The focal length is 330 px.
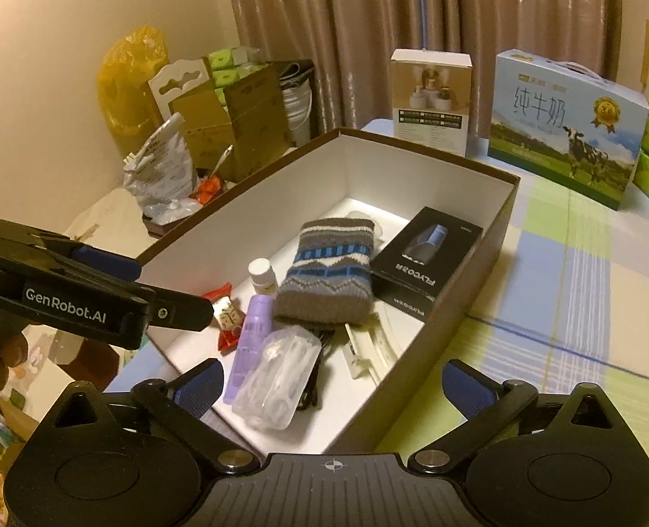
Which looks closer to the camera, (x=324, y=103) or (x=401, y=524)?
(x=401, y=524)

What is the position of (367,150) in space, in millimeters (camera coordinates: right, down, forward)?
(55, -149, 423)

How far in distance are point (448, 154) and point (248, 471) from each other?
371 millimetres

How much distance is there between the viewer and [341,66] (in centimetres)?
142.7

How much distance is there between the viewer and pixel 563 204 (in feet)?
1.449

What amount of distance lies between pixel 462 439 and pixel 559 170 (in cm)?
59.3

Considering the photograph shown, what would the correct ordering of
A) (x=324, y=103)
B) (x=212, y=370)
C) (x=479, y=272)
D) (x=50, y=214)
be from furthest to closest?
(x=324, y=103) > (x=50, y=214) > (x=479, y=272) > (x=212, y=370)

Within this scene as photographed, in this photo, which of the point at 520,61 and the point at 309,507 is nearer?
the point at 309,507

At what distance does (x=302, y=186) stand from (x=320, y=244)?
0.336 ft

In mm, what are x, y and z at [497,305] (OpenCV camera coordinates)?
(190, 45, 335)

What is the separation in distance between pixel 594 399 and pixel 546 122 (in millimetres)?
550

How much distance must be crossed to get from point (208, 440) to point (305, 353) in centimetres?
21.5

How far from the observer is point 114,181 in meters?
1.374

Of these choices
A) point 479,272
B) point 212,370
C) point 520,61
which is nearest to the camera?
point 212,370

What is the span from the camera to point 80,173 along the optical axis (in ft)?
3.938

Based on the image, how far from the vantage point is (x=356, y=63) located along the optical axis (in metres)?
1.394

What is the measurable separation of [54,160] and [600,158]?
1.777 metres

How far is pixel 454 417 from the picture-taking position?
0.258m

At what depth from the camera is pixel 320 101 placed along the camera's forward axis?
155.6 centimetres

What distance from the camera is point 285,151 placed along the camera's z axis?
55.46 inches

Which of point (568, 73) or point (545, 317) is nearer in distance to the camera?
point (545, 317)

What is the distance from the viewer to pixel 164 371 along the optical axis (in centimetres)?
32.3

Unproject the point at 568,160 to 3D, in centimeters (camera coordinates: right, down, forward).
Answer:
(41.3, -18.3, 44.1)
